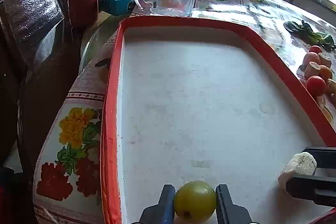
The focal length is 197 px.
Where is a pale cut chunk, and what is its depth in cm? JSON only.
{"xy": [299, 164], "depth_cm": 13.6}
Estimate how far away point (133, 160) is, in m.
0.14
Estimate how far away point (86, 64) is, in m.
0.21
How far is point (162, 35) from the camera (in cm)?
26.2
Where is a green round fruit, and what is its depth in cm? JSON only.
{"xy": [194, 201], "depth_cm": 10.5}
